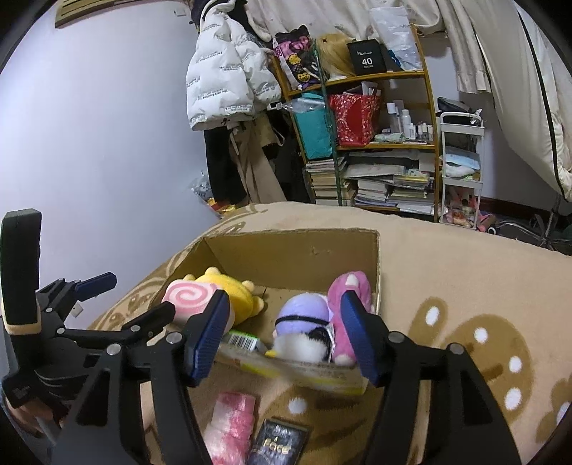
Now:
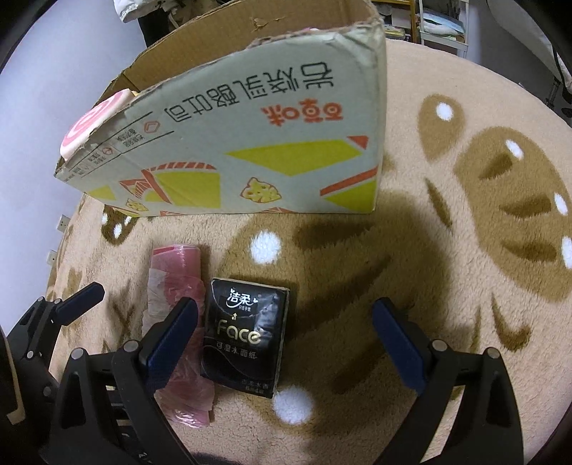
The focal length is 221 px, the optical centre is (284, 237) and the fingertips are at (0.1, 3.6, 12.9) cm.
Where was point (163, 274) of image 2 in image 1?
[229, 408]
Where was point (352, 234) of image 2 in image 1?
[348, 406]
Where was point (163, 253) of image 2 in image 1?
[230, 396]
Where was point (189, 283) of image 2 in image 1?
[247, 417]
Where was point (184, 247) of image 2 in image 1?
[247, 396]
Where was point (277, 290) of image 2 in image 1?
[301, 430]
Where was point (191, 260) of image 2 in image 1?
[250, 404]
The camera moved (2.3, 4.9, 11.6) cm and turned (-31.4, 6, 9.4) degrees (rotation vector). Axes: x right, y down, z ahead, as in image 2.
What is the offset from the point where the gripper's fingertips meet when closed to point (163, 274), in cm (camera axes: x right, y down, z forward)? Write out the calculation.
In image 1: (229, 408)
Lens distortion: too large to triangulate
Depth ≈ 13.4 cm
Right of the camera ≈ -8.4 cm
Down from the camera ≈ 2.6 cm
Offset = (right, down, depth) - fingertips = (-8.4, 2.6, 13.4) - (0.1, 3.6, 12.9) = (-8.5, -1.0, 0.5) cm
Would closing now pinch that exact spot? no
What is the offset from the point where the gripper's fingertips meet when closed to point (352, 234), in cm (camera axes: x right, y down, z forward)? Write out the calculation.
In image 1: (348, 406)
Lens distortion: too large to triangulate
Depth ≈ 12.6 cm
Right of the camera = (x - centre x) × depth / focal length = (352 - 284) × 12.6 / 221 = 3.9 cm
Down from the camera = (y - centre y) × depth / focal length = (234 - 237) × 12.6 / 221 = -0.2 cm
Offset = (right, down, depth) - fingertips = (3.9, -0.2, 12.6) - (0.1, 3.6, 12.9) = (3.8, -3.8, -0.3) cm
Would closing now pinch that exact spot? no
